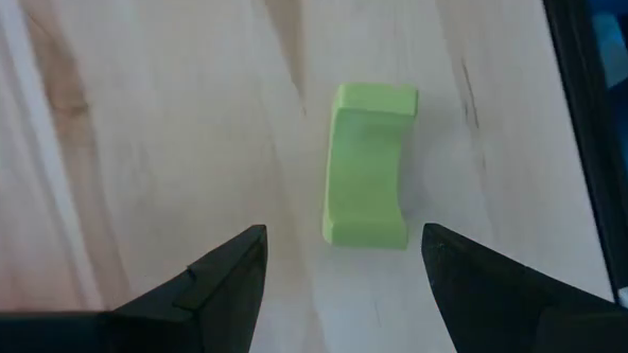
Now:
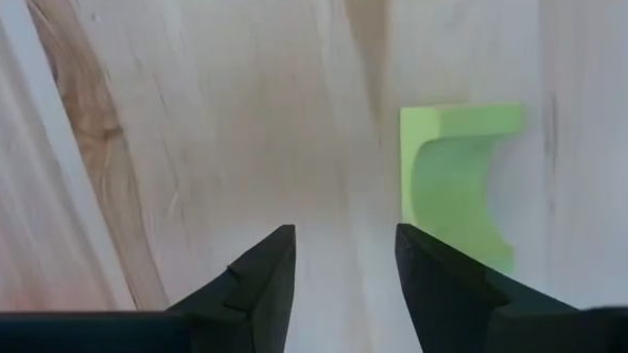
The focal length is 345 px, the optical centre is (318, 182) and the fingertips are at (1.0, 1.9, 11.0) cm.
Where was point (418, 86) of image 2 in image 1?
[335, 72]
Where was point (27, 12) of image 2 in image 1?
[21, 20]
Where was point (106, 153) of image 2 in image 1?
[74, 127]
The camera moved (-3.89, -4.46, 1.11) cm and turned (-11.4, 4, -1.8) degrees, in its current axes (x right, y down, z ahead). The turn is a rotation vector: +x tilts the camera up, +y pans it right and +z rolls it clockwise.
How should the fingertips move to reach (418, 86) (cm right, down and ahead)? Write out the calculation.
In image 1: (335, 72)
Lens distortion: small
Corrected for the turn = (335, 72) rotated by (11.4, -4, 1.8) degrees = (316, -9)
Shift in x = 316 − 418 = -102 px
Pixels from centre = 316 − 318 = -2 px
Depth = (focal length × move right − pixels from centre × move ahead) ÷ shift = (345 × (-3.89) − (-2) × 1.11) ÷ (-102) = (-1342.05 − (-2.22)) ÷ (-102) = -1339.83 ÷ (-102) = 13.1 cm
Right of the camera = (x − centre x) × depth ÷ focal length = (418 − 318) × 13.1 ÷ 345 = 3.8 cm
Down from the camera = (y − centre y) × depth ÷ focal length = (86 − 182) × 13.1 ÷ 345 = -3.6 cm
Offset = (right, down, depth) − fingertips = (3.8, -3.6, 13.1) − (1.0, 1.9, 11.0) = (2.8, -5.5, 2.1) cm
Would the fingertips close on that exact spot? no
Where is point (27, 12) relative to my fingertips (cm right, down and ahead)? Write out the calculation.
In image 1: (21, 20)
Lens distortion: small
Corrected for the turn = (21, 20) rotated by (11.4, -4, 1.8) degrees = (-62, -103)
Shift in y = -103 − 12 = -115 px
Pixels from centre = -103 − 182 = -285 px
Depth = (focal length × move down − pixels from centre × move ahead) ÷ shift = (345 × (-4.46) − (-285) × 1.11) ÷ (-115) = (-1538.7 − (-316.35)) ÷ (-115) = -1222.35 ÷ (-115) = 10.6 cm
Right of the camera ≈ -9.1 cm
Down from the camera ≈ -5.3 cm
Offset = (right, down, depth) − fingertips = (-9.1, -5.3, 10.6) − (1.0, 1.9, 11.0) = (-10.1, -7.2, -0.4) cm
Would the fingertips close on that exact spot? no
